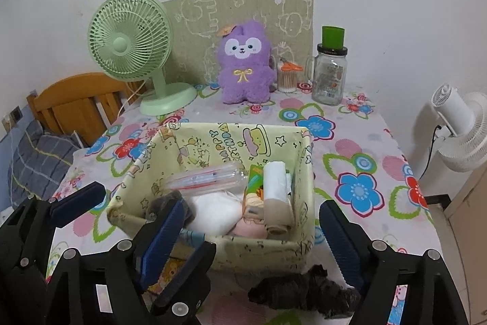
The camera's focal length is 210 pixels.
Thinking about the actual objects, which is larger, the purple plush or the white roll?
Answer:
purple plush
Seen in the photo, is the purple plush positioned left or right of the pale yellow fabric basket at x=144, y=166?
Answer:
right
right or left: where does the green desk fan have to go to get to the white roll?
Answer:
right
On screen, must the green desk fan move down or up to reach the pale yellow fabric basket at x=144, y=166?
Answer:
down
